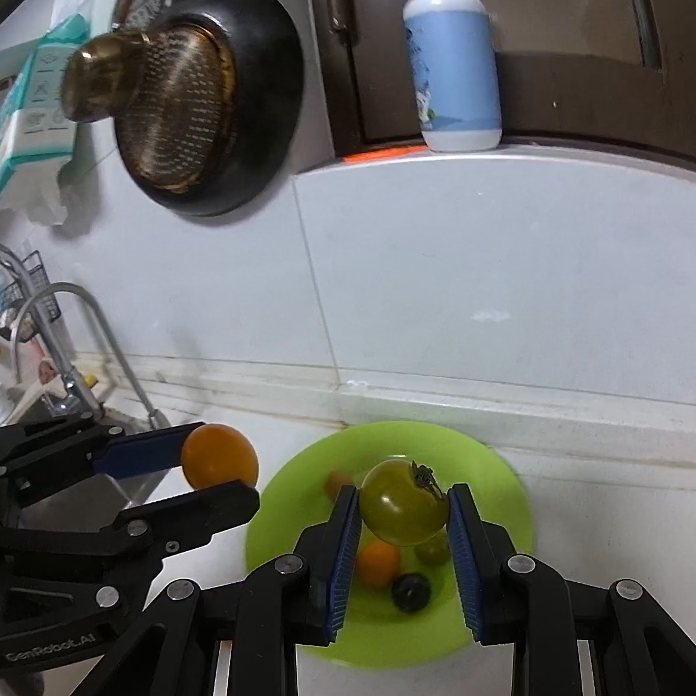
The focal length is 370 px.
How broad is the green tomato-like fruit located at column 403, row 506? I need it in cm.

2.5

Checking: how far is the green plate from my camera right now? I need it in cm.

19.8

Estimate depth: the tap located at column 154, row 415. I need it in cm.

36.2

